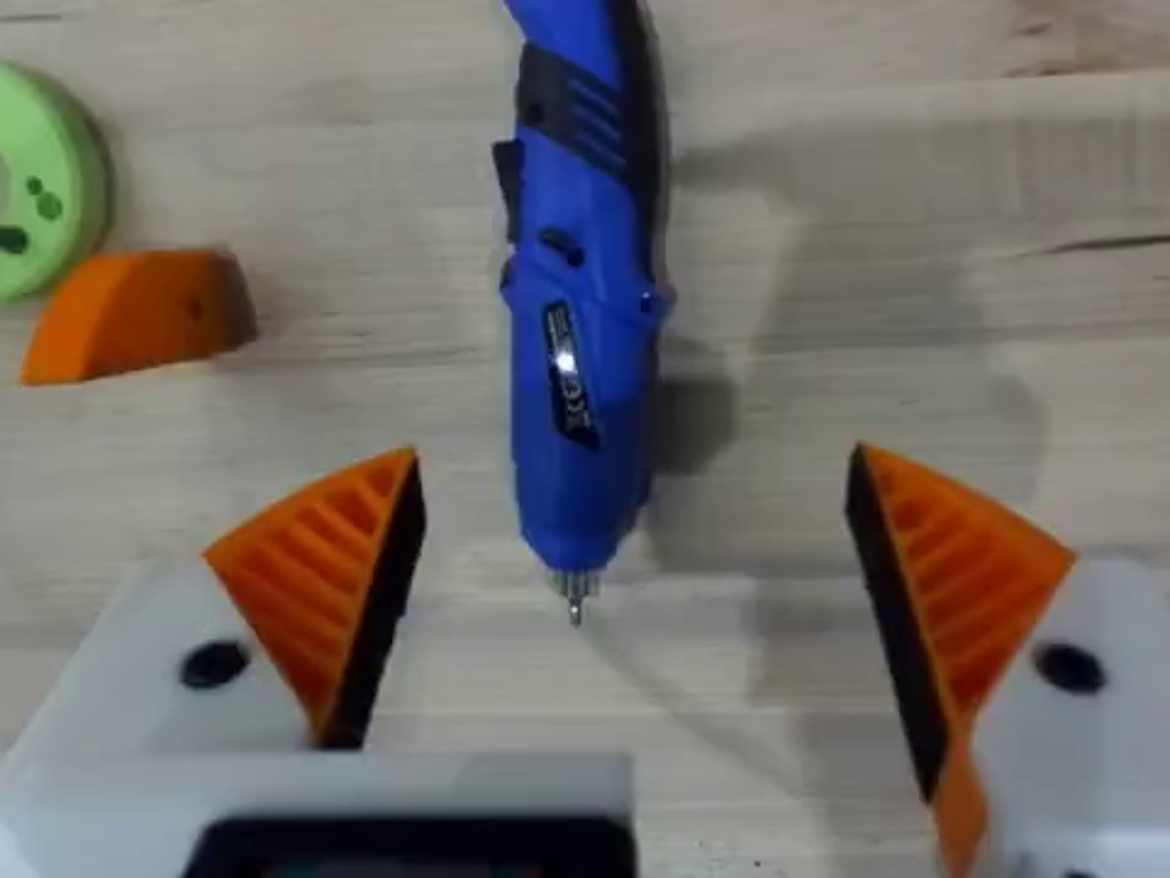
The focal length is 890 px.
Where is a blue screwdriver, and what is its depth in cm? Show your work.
Location: (576, 167)
Edge pixels: (513, 314), (666, 307)
Size in pixels = sqrt((666 - 513)^2 + (314 - 307)^2) = 153 px
True size: about 5.2 cm
Distance from the camera = focal length * true size / size in pixels = 890 * 5.2 / 153 = 30.2 cm
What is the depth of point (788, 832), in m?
0.366
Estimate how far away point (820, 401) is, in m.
0.333
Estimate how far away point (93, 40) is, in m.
0.331
